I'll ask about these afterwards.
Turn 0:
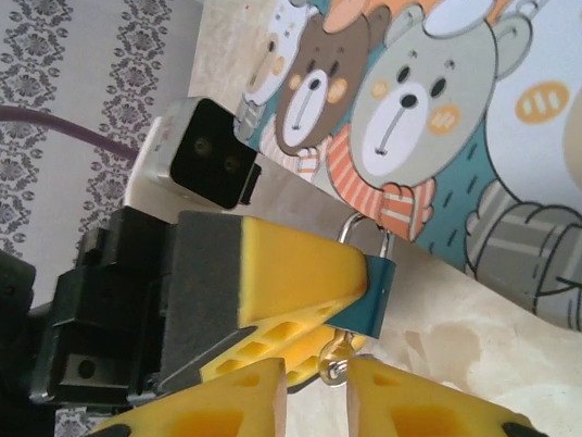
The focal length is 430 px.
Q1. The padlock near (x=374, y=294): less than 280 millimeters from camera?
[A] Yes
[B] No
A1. [A]

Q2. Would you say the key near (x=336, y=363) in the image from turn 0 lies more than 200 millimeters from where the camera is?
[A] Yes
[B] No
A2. [B]

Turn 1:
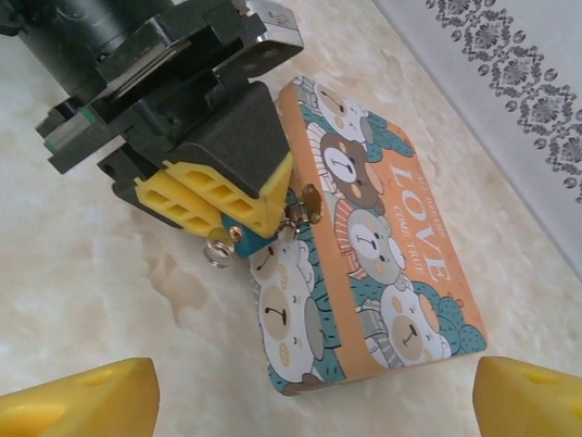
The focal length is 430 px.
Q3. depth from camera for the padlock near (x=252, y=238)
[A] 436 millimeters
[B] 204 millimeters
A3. [B]

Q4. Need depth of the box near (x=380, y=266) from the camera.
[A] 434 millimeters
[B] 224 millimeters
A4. [B]

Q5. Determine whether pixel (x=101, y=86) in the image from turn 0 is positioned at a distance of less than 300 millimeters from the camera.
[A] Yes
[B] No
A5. [B]

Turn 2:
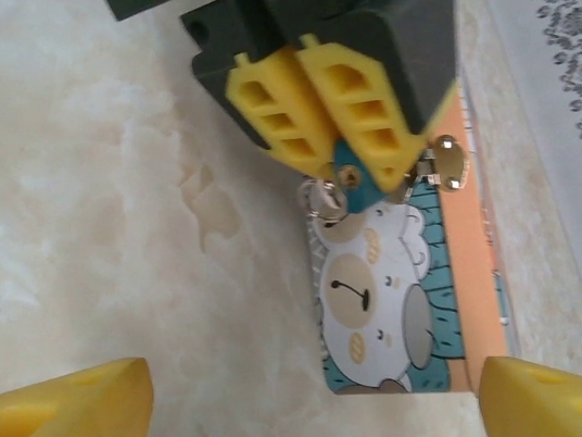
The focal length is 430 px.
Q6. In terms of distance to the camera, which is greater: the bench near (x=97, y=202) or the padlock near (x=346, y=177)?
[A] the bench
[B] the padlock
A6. [A]

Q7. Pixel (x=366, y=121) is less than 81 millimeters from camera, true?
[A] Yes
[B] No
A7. [B]

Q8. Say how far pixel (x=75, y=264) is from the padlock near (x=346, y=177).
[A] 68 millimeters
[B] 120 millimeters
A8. [B]

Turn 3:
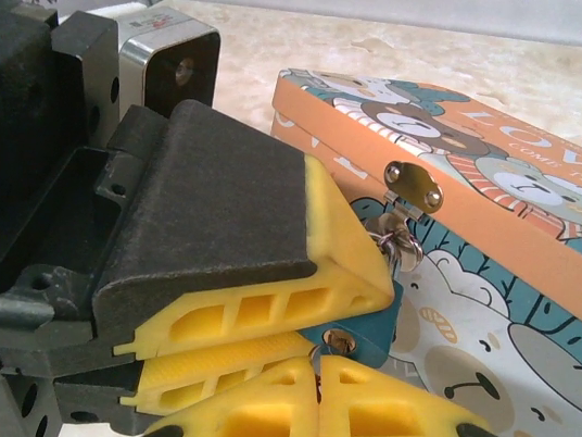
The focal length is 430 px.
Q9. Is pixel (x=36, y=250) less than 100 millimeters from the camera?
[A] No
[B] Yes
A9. [B]

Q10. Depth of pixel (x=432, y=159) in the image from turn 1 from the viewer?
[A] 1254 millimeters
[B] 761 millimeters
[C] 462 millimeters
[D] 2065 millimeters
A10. [C]

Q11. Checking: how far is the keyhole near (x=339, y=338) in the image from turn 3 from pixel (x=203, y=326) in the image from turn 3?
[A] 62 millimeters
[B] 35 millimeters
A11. [B]

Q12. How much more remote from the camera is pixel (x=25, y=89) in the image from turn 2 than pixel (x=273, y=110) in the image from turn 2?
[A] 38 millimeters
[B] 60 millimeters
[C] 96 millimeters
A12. [B]

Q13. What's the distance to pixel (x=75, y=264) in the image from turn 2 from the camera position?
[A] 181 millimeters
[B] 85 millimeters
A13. [A]

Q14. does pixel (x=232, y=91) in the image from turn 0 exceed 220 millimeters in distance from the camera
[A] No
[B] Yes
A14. [B]

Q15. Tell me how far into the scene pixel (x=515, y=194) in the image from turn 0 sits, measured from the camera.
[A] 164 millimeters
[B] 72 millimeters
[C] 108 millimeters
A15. [B]

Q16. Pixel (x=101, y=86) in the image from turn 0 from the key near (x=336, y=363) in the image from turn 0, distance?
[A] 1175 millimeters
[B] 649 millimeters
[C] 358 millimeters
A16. [B]

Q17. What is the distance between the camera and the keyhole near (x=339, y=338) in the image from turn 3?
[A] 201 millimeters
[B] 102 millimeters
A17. [B]

